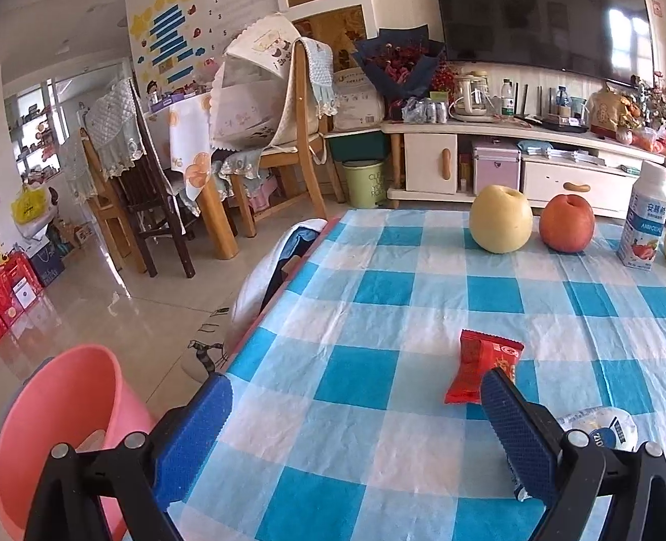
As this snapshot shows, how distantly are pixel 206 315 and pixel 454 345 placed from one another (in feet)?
3.461

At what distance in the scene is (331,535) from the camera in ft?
0.421

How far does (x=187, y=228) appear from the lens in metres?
1.329

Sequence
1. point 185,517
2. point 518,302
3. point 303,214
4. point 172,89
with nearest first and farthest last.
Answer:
point 185,517, point 518,302, point 303,214, point 172,89

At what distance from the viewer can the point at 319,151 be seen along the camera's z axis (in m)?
1.492

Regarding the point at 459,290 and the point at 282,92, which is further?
the point at 282,92

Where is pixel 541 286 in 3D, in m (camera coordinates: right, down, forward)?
(0.213, 0.014, 0.268)

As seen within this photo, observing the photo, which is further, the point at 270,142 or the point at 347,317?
the point at 270,142

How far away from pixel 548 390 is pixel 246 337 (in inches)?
10.28

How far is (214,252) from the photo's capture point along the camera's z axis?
5.012 feet

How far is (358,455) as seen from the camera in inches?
6.76

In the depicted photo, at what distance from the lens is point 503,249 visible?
0.315 metres

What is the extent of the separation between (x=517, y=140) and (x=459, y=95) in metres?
0.349

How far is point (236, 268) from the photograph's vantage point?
1.340m

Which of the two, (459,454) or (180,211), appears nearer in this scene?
(459,454)

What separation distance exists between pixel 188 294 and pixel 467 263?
3.993 ft

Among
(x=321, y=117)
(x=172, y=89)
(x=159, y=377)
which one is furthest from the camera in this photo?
(x=172, y=89)

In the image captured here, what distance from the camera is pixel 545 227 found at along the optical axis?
312 mm

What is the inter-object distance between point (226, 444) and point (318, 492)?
77 mm

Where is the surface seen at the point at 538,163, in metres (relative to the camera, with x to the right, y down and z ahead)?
(0.886, -0.487, 1.083)

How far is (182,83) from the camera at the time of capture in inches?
71.57

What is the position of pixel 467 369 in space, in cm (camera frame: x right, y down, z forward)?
(9.3, 6.9, 19.5)

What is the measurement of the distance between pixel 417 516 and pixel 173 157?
1.282 metres
